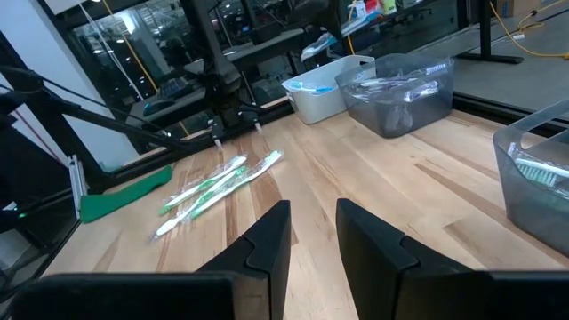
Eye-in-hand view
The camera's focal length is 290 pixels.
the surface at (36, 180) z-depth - 255.2 centimetres
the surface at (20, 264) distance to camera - 250.5 centimetres
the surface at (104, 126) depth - 65.6 centimetres
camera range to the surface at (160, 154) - 75.0 centimetres
